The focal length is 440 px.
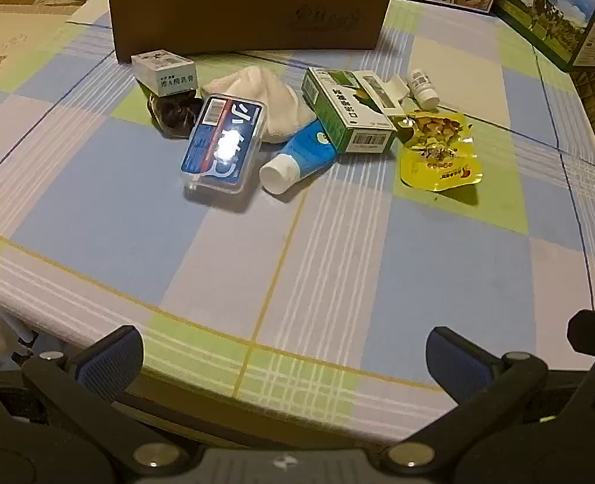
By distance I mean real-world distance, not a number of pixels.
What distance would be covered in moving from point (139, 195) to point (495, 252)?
0.32 meters

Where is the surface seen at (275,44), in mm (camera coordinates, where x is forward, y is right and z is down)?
(508, -27, -247)

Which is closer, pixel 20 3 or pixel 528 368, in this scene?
pixel 528 368

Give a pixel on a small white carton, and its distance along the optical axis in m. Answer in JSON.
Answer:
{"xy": [163, 73], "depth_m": 0.356}

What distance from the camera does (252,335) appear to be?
0.979ft

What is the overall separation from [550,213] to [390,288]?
0.23 metres

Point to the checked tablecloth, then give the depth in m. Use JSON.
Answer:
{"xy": [296, 263], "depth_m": 0.338}

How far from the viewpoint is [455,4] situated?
68.8 cm

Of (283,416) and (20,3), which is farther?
(20,3)

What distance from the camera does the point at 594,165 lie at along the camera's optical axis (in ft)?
1.61

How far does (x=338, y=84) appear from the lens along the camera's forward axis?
433 mm

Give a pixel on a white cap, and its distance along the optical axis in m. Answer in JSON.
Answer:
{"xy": [277, 175], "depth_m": 0.359}

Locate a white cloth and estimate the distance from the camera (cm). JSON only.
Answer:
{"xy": [261, 91], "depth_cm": 39.3}

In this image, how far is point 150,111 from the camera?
0.40 meters

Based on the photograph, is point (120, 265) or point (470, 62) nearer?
point (120, 265)

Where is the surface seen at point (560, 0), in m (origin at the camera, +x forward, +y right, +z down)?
(0.567, 0.457, -0.411)

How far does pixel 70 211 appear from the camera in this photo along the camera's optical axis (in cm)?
33.4

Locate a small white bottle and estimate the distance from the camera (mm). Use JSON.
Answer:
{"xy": [424, 88], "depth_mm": 479}

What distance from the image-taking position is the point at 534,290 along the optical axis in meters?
0.35

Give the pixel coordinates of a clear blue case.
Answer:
[224,144]

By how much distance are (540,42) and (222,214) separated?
2.207 feet

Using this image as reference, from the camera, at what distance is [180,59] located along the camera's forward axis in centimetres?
38.0

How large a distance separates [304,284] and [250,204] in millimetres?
85
